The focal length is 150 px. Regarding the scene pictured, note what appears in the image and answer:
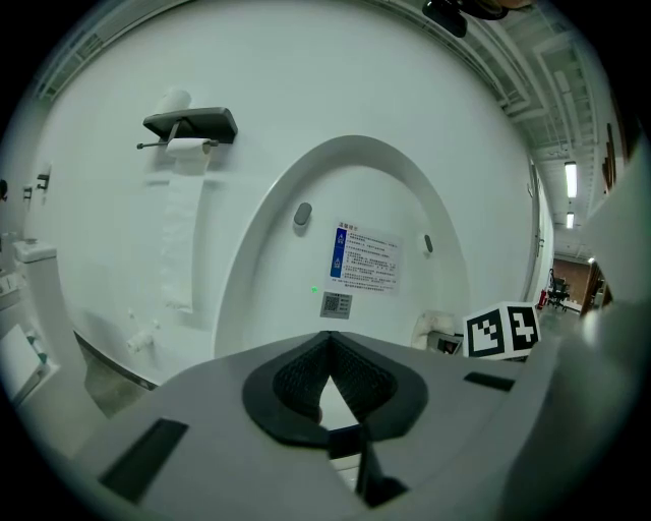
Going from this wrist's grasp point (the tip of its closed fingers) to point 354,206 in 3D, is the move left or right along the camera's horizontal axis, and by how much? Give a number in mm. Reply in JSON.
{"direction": "right", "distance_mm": 39}

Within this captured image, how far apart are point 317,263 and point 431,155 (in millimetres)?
592

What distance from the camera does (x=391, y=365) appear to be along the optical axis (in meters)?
0.061

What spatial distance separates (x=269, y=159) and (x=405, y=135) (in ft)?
1.473

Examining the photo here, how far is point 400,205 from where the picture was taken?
284 millimetres

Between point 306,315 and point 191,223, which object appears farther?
point 191,223

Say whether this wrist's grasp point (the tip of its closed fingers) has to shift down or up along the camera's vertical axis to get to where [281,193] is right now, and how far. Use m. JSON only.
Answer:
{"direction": "up", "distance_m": 0.139}

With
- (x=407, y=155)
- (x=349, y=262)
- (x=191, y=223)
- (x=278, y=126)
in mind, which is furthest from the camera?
(x=407, y=155)

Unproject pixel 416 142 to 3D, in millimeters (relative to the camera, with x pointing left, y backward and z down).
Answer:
(-313, -412, -408)

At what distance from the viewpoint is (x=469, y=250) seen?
0.517 meters

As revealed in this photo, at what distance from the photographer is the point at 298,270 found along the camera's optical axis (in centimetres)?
21.4

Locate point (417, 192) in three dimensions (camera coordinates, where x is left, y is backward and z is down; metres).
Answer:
(-0.198, -0.290, -0.146)

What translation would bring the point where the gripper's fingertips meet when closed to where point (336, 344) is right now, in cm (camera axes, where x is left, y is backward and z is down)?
(0.2, 1.5, 0.3)

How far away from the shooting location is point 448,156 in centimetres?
44.7

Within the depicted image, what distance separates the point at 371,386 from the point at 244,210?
41.2 cm

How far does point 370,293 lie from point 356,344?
17.1 centimetres

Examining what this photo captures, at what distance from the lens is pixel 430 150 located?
0.427 metres

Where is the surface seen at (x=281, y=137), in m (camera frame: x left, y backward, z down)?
(0.121, -0.337, -0.325)

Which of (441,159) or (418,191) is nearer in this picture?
(418,191)

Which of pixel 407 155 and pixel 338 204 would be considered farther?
pixel 407 155

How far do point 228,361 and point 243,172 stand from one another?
0.419 metres

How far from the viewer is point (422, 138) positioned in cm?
41.5

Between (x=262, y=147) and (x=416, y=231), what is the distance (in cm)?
42.8

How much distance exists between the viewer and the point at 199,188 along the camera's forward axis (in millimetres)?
272

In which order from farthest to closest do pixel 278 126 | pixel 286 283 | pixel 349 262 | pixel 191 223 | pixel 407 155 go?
pixel 407 155
pixel 278 126
pixel 191 223
pixel 349 262
pixel 286 283

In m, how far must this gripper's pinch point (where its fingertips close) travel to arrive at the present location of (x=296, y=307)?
0.116

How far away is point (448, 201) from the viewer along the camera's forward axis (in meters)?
0.467
